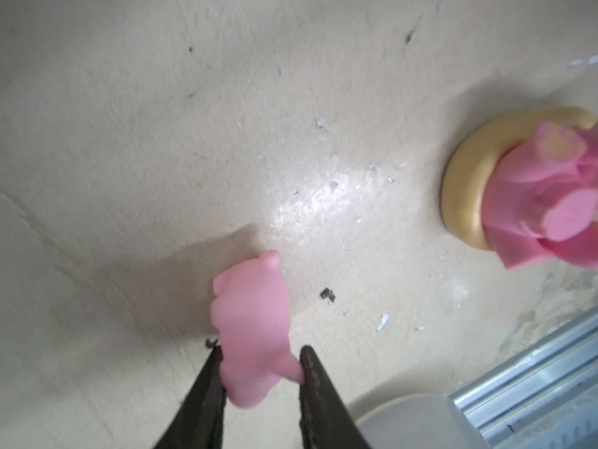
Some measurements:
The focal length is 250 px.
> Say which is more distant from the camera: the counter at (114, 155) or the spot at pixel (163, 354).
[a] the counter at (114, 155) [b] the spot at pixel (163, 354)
b
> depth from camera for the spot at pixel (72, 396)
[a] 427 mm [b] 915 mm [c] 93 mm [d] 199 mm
c
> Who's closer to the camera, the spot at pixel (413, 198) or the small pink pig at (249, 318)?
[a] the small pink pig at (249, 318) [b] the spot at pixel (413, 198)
a
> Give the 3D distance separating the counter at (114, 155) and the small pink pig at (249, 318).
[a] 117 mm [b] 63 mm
b
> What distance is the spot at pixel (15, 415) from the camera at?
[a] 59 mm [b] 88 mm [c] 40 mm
b
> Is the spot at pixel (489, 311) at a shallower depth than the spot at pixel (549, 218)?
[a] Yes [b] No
b
